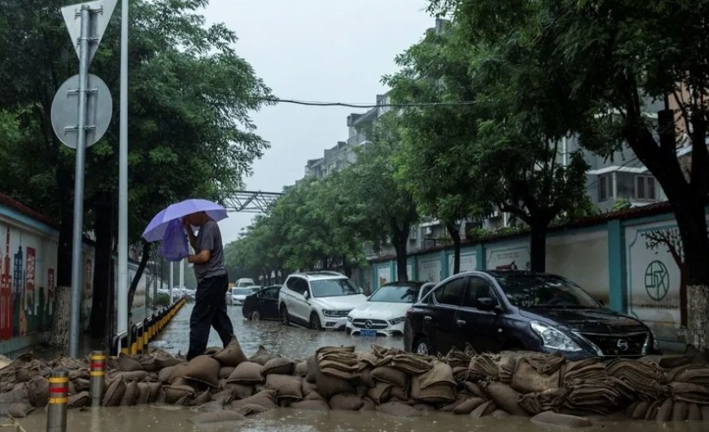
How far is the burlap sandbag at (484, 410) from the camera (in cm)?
673.0
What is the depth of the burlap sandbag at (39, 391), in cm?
680.1
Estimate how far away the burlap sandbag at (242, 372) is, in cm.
714.8
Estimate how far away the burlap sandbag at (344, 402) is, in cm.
686.7
